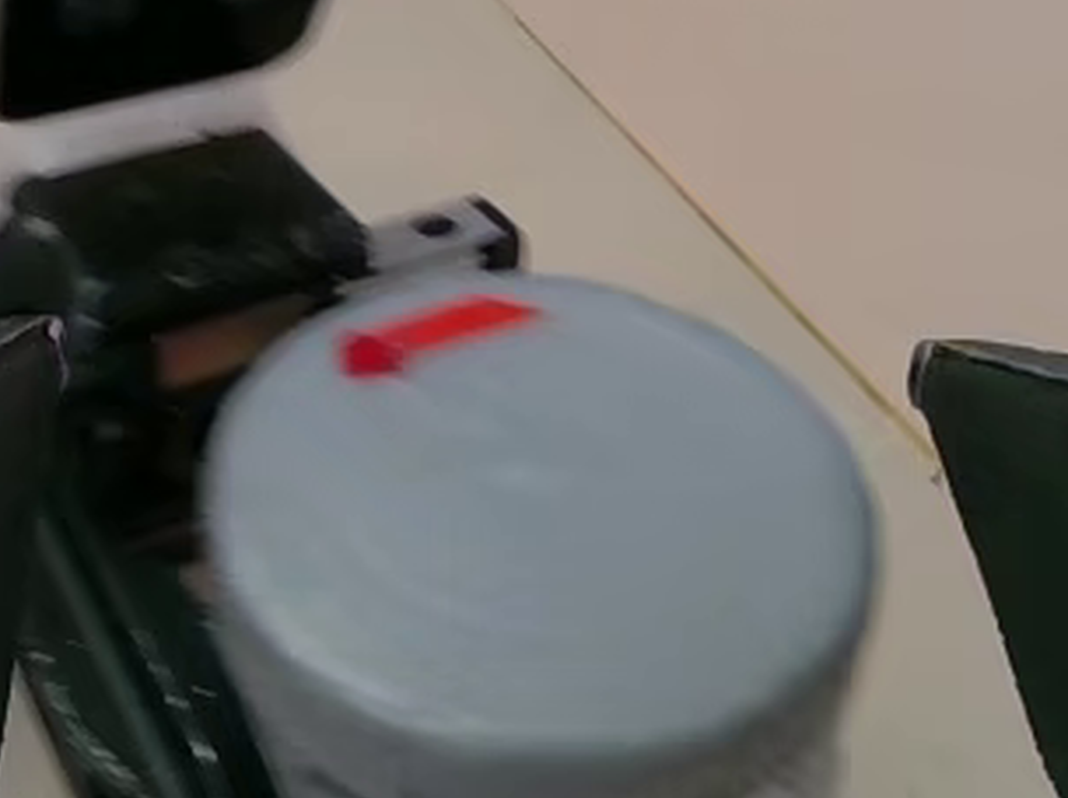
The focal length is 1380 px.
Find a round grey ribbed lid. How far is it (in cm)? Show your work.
Position in the image: (548, 568)
Edge pixels: (215, 563), (870, 563)
Apparent size = 870 - 215 = 655 px
Physical size ≈ 4.3 cm
Depth = focal length × physical size / apparent size = 1380 × 4.3 / 655 = 9.1 cm
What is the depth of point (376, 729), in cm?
8.1
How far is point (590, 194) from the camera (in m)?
0.495
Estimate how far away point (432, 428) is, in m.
0.093
